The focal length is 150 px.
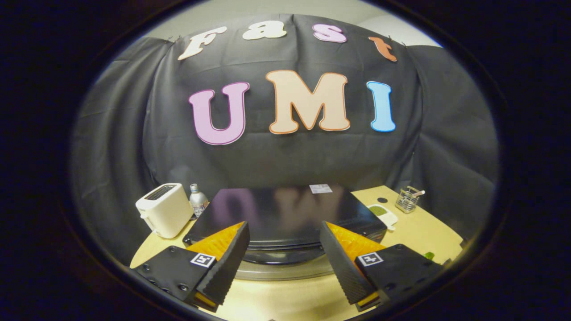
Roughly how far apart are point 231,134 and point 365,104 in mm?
639

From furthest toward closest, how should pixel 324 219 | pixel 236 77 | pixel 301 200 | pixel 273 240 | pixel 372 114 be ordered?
1. pixel 372 114
2. pixel 236 77
3. pixel 301 200
4. pixel 324 219
5. pixel 273 240

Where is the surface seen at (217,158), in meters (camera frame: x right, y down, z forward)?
(-0.328, -0.041, 0.616)

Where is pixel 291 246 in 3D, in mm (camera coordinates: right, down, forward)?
(2, 123, 168)

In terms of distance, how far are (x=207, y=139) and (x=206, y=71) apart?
402mm

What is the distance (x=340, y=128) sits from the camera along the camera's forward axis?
596mm

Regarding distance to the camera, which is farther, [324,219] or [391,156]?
[391,156]

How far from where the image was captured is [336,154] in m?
0.63

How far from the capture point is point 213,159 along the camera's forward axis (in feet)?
2.02

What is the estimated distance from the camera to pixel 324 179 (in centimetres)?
66.1

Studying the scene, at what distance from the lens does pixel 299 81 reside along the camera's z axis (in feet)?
1.68

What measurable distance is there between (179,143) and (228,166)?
304 mm

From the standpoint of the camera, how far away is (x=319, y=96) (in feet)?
1.78

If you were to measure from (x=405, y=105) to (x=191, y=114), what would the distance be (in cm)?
115.5

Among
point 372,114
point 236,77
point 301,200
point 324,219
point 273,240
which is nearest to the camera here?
point 273,240

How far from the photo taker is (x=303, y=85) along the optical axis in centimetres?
52.0

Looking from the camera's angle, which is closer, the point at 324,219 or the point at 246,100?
the point at 324,219

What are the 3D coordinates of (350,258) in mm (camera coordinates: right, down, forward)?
(40, 69, 71)

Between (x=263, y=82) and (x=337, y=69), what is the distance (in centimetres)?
35.2

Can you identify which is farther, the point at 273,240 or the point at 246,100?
the point at 246,100

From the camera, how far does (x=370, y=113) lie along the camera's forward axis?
0.59 m

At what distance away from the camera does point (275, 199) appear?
1.029ft

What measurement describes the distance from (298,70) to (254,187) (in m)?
0.64
